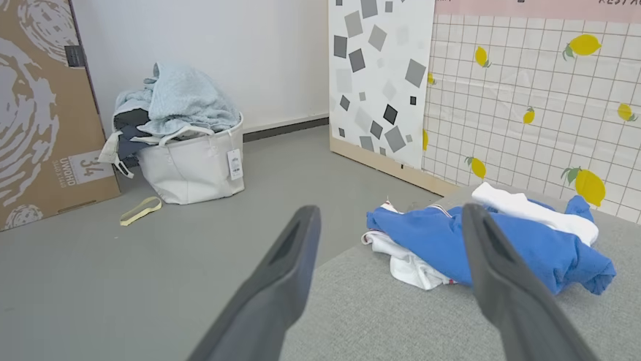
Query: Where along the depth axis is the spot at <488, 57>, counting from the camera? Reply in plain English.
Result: 3.3 feet.
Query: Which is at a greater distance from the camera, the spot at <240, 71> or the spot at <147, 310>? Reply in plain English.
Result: The spot at <240, 71> is more distant.
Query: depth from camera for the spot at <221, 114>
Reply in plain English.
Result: It's roughly 4.5 feet from the lens.
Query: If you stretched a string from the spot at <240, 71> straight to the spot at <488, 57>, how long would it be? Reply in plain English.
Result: Around 3.9 feet, point to point.
